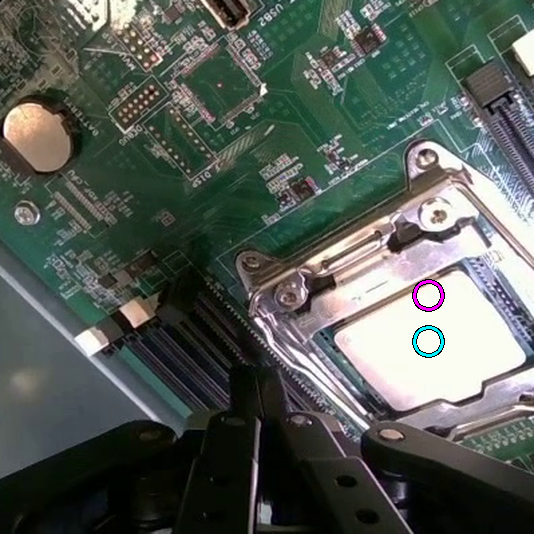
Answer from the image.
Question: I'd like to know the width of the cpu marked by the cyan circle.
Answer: 42 mm

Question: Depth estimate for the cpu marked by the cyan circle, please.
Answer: 149 mm

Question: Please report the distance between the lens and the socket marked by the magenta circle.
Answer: 142 mm

